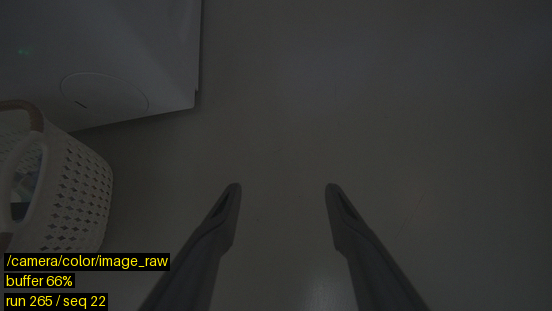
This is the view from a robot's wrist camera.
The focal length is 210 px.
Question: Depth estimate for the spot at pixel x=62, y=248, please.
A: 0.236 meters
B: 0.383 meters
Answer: A

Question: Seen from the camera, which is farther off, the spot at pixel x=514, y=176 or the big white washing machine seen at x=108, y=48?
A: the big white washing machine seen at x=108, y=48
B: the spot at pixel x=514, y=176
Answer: B

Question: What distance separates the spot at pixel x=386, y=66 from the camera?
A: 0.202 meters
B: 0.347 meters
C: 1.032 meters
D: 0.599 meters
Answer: B

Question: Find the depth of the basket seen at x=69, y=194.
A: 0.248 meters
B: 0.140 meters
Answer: A

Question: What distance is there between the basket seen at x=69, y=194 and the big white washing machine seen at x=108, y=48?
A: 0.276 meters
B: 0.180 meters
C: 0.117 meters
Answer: B

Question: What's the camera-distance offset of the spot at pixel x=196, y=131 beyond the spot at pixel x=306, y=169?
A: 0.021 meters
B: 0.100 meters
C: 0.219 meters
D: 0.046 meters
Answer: D

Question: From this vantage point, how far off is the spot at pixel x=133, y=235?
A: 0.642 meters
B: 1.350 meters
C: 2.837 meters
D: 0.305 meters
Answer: D

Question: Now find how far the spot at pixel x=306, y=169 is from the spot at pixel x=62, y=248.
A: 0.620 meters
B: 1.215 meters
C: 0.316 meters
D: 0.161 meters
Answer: C

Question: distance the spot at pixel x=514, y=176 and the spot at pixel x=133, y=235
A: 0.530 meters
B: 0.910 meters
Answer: A

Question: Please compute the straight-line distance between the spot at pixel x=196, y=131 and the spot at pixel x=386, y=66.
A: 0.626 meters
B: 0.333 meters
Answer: B

